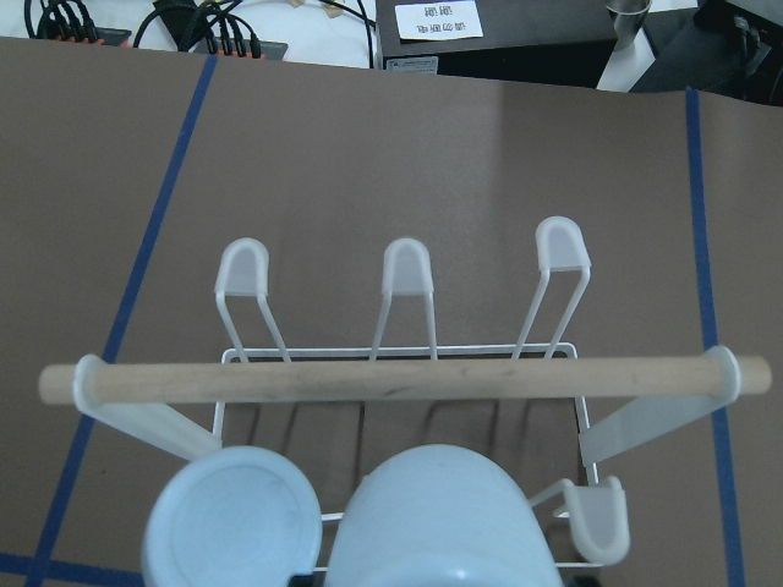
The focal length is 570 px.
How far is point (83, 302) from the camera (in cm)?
39.2
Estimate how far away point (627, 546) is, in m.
0.186
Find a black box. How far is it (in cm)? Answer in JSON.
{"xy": [545, 42], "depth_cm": 53.4}
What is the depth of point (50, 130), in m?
0.451
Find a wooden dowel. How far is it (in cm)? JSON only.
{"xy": [667, 376], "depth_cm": 19.2}
